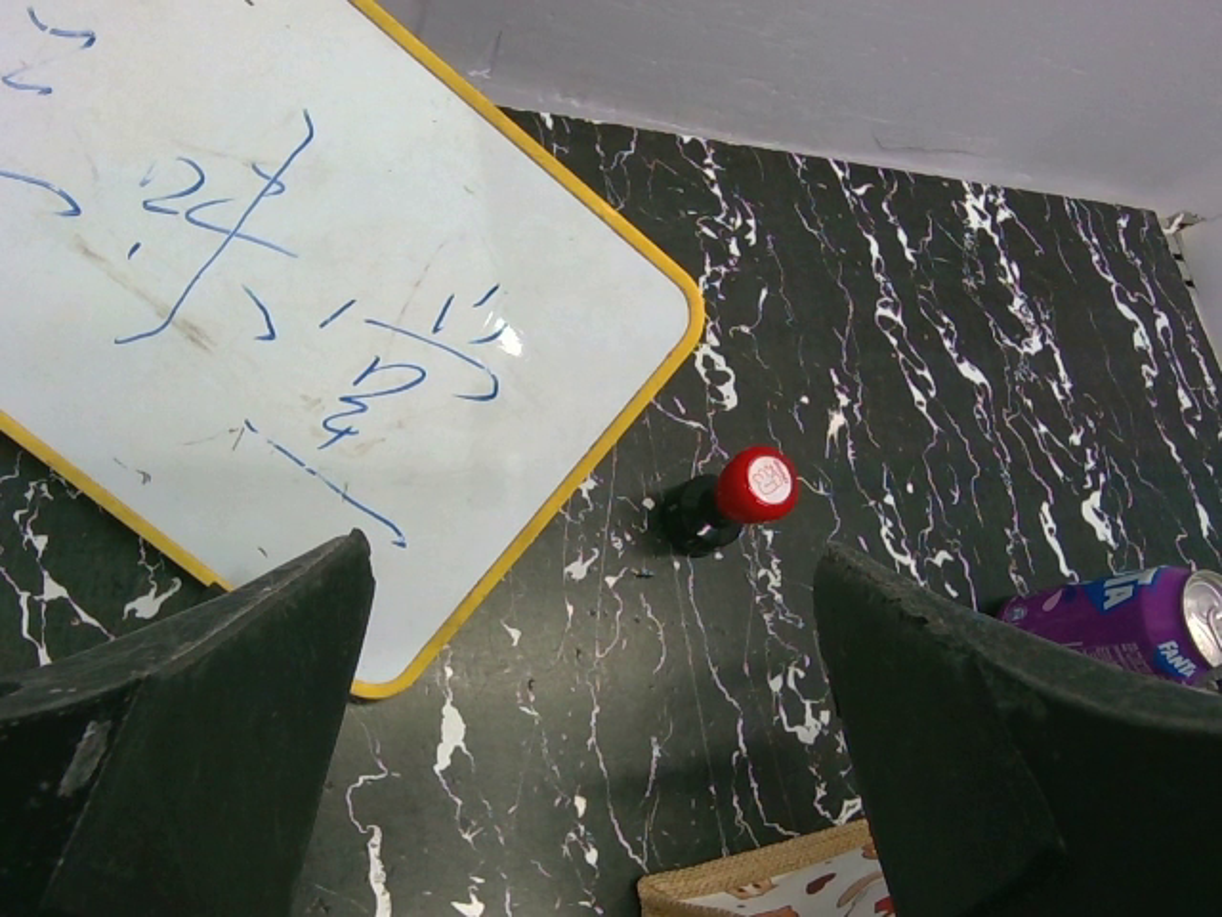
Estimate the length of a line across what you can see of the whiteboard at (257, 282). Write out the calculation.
True size ≈ 21.1 cm
Edge pixels: (82, 491), (443, 61)
Apparent size = √((443 − 82)² + (491 − 61)²) = 561 px
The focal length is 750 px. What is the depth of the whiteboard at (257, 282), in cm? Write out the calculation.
Depth = focal length × true size / apparent size = 750 × 21.1 / 561 = 28.2 cm
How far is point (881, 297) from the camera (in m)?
0.526
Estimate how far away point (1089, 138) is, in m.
0.602
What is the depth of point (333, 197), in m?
0.273
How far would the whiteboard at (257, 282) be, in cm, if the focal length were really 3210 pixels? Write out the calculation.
Depth = focal length × true size / apparent size = 3210 × 21.1 / 561 = 120.7 cm
